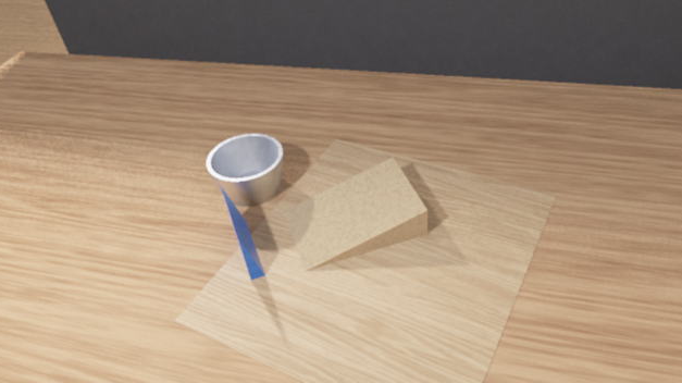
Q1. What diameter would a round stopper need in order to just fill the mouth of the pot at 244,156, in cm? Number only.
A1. 9

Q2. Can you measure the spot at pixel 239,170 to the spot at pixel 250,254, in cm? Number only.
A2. 20

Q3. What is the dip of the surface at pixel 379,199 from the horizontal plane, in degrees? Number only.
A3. 15

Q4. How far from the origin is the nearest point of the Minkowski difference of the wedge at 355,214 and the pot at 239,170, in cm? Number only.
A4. 3

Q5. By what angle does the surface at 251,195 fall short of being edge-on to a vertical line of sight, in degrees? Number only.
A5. 15

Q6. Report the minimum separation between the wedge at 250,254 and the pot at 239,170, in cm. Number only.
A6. 2

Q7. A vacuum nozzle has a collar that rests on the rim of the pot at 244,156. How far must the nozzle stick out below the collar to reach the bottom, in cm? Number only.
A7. 5

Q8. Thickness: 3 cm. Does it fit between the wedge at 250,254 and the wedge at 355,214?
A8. yep

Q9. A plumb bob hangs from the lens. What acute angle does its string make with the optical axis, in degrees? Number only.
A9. 49

